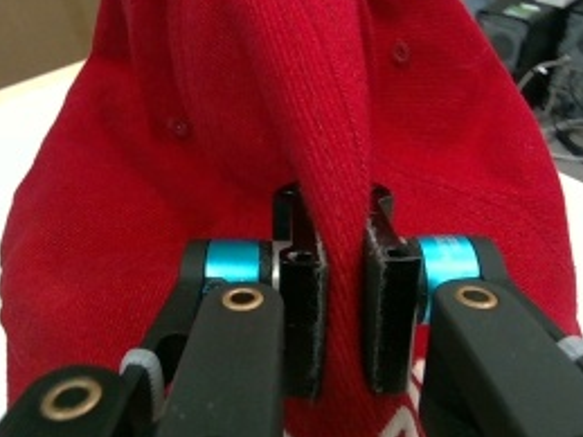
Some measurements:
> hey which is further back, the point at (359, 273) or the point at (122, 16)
the point at (122, 16)
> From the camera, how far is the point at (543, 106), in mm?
1598 mm
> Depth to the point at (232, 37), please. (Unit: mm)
112 mm
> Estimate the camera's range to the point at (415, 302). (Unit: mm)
85 mm
